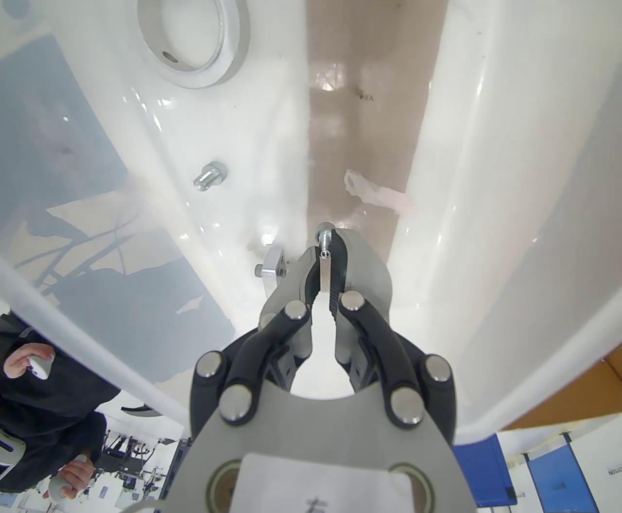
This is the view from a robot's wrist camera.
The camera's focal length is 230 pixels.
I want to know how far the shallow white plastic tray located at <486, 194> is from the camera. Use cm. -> Around 14.1 cm.
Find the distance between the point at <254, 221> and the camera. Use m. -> Estimated at 0.160 m.
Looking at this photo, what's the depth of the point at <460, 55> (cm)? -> I'd estimate 9.9 cm.
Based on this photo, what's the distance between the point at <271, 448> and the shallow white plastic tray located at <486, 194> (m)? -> 0.165 m or so.
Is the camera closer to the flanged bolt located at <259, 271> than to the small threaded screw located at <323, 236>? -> No.
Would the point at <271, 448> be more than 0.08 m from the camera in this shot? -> No.
